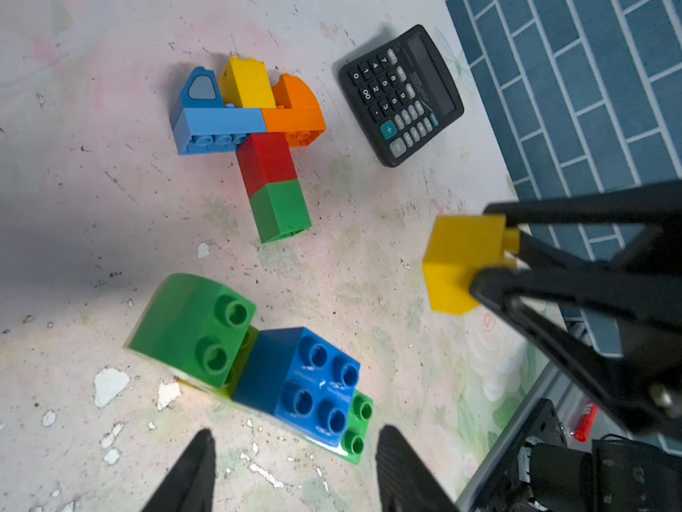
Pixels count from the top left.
Query: To put the calculator on the opposite side of the lime brick at column 279, row 206 in the camera's view, should it be moved right or left?
Result: left
Query: The lime brick at column 279, row 206 is not as close as the calculator to which side edge of the photo, right or left?
Result: right
Query: Ranked by vertical place in the image, with rank 1 nearest the top edge, which of the lime brick at column 279, row 206 or the calculator has the higher-numbered rank?
Result: the lime brick
